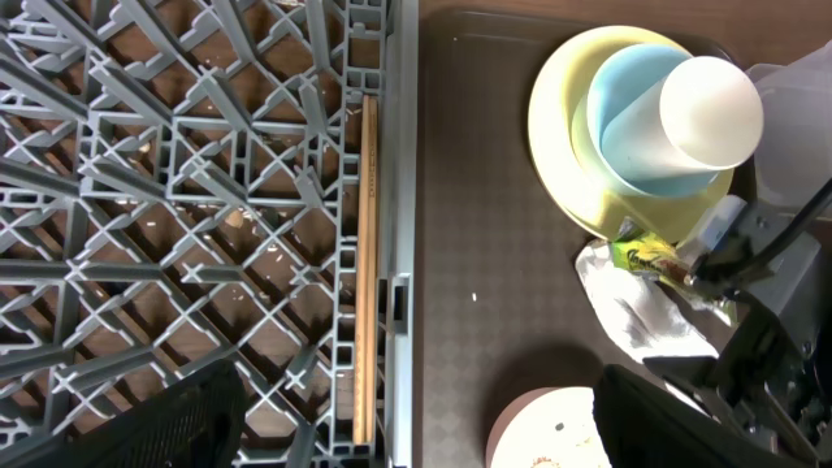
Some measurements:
Operator: In normalised coordinates running from -1 at the left edge to +1 at the right edge, is the white cup's horizontal coordinate negative or positive?
Robot: positive
Operator: Suppose the white cup is slid to the right in the camera's view while the gripper stays still. Relative to the gripper, is the white cup moving away from it or toward it?
Robot: away from it
